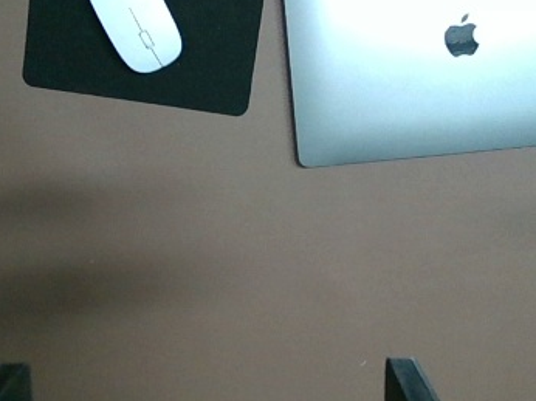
the silver-grey laptop offset from the jaw tips along pointing direction - 378 mm.
the silver-grey laptop left-right offset from the fingertips - 199 mm to the right.
tool-frame up/down offset to the silver-grey laptop - 132 mm up.
